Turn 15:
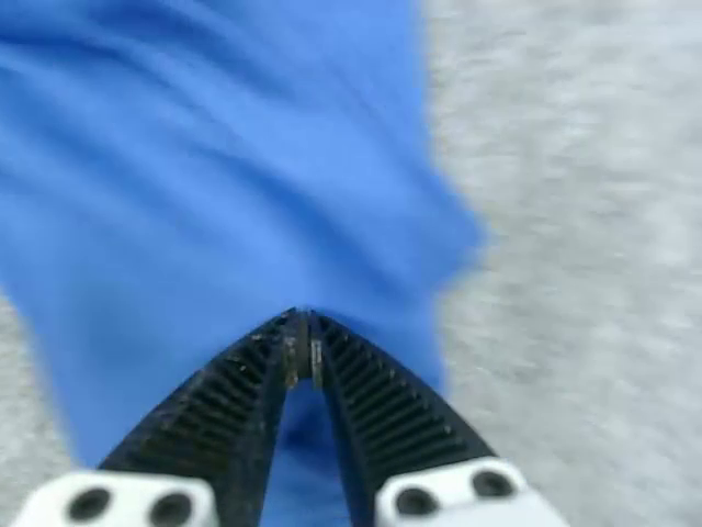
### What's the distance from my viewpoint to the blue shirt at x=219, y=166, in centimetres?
12.5cm

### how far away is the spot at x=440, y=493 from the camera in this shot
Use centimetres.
7.5cm

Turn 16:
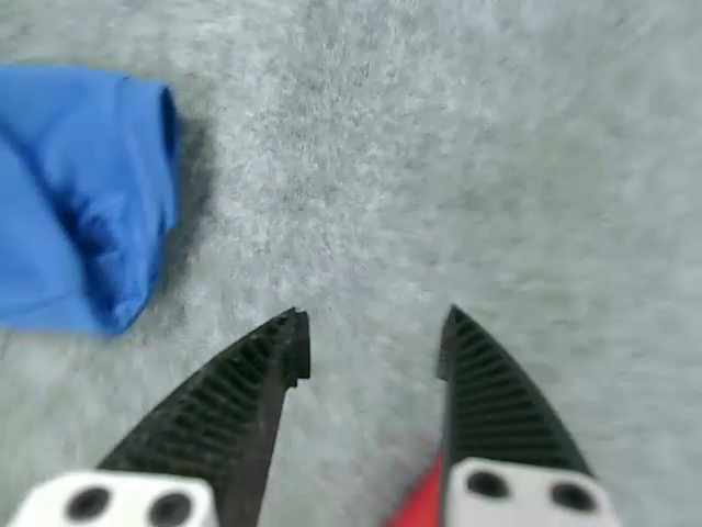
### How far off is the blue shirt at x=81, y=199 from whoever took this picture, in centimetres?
19.9cm

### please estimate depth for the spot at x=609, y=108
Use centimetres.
24.2cm

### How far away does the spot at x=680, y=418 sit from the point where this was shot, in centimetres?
25.8cm

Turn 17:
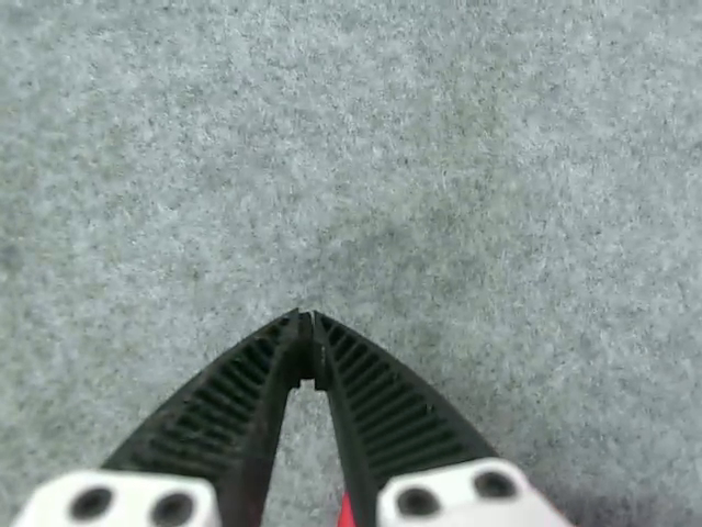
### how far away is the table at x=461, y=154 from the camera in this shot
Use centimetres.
18.8cm

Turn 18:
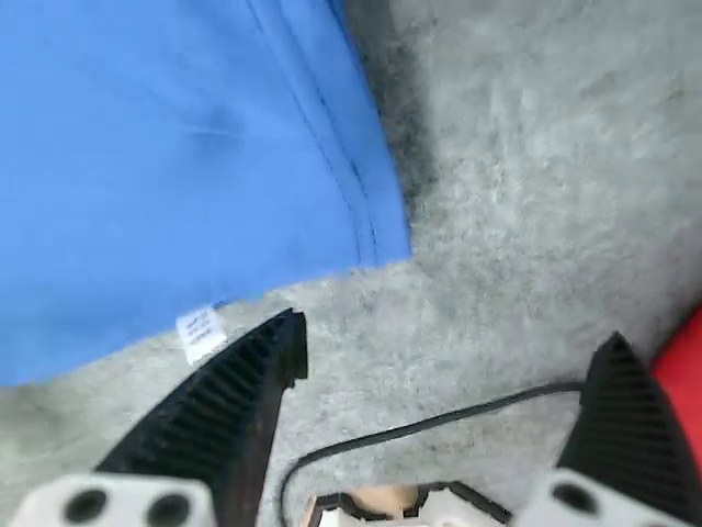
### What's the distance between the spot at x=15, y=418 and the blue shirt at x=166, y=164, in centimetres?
16.3cm

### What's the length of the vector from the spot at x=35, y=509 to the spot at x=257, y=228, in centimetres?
10.6cm

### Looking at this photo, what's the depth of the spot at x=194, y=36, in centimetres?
13.6cm

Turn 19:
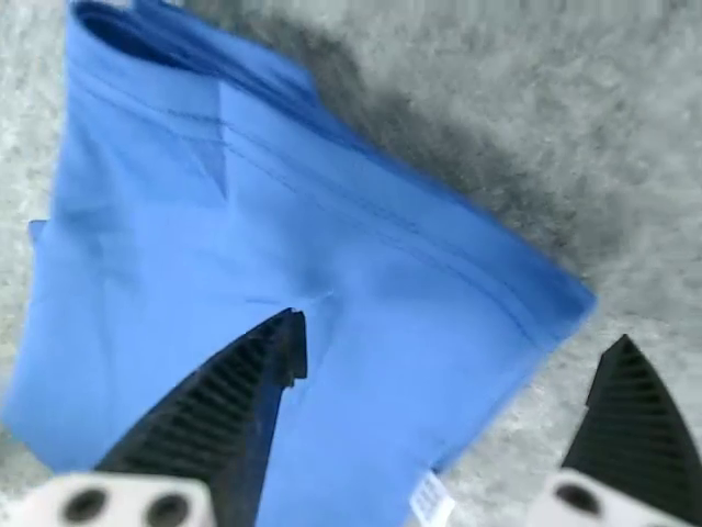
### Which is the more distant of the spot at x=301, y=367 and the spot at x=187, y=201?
The spot at x=187, y=201

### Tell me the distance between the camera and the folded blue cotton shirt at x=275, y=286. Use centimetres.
17.3cm

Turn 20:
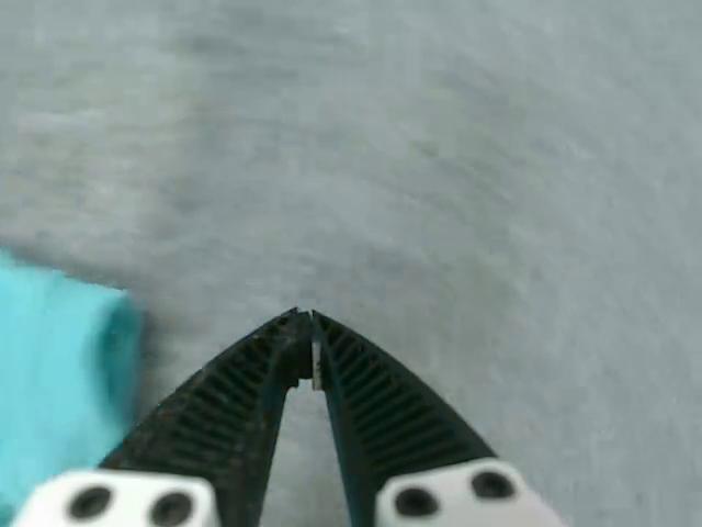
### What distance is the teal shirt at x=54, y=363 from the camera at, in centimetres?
15.9cm

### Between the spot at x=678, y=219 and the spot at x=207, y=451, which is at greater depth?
The spot at x=678, y=219

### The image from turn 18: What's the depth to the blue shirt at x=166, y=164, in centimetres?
15.7cm

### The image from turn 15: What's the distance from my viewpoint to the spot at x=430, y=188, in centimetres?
13.3cm

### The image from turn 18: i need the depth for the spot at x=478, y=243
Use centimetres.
16.8cm

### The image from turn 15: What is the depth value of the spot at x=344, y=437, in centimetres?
9.5cm

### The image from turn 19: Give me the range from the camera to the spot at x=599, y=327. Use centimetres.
13.6cm

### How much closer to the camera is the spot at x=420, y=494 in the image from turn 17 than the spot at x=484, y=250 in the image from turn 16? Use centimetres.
15.9cm

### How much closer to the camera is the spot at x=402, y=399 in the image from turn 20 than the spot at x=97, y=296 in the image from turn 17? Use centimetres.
7.1cm

